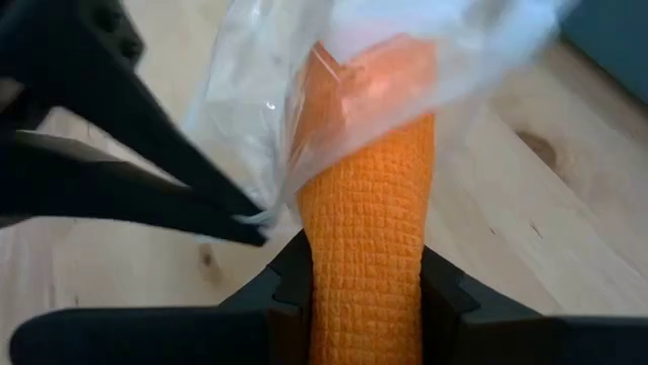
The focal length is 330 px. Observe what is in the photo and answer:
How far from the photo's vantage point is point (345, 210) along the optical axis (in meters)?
0.075

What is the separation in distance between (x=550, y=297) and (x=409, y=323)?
115 millimetres

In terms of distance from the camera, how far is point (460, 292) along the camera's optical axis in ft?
0.214

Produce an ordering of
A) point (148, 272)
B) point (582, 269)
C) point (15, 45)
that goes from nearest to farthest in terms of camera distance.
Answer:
point (15, 45), point (582, 269), point (148, 272)

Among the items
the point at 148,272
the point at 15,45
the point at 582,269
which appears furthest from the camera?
the point at 148,272

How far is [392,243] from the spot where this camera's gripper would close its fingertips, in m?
0.038

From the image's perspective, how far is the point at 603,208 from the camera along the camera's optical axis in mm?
158

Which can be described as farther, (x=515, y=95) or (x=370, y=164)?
(x=515, y=95)

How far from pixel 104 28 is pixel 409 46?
0.083 metres

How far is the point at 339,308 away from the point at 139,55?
0.111 metres

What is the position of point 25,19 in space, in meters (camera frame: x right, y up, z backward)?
(-0.059, 0.032, -0.064)

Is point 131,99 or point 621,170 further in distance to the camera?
point 621,170

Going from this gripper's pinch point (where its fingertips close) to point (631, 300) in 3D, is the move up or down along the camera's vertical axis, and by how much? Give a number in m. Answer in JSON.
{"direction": "down", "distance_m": 0.032}

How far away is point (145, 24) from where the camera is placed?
0.271 meters

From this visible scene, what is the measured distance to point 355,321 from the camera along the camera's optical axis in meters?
0.066

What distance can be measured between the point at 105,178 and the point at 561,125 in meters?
0.213

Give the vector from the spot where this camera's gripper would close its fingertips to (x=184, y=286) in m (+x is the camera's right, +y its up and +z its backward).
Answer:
(-0.084, -0.035, -0.060)

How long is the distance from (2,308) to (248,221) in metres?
0.178

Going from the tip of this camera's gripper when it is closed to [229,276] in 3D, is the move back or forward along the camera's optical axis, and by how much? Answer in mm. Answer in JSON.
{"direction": "forward", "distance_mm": 60}

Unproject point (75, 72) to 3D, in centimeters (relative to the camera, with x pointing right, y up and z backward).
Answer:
(-5.6, 2.5, -7.3)

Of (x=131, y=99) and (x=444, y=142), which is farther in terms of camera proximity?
(x=444, y=142)

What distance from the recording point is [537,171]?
0.561ft

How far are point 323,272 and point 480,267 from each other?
4.44 inches

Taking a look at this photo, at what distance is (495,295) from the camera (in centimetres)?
6.5

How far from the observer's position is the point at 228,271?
17.0 centimetres

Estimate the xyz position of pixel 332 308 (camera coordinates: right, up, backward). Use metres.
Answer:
(0.001, -0.026, -0.067)

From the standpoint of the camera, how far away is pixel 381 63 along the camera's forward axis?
8.9 centimetres
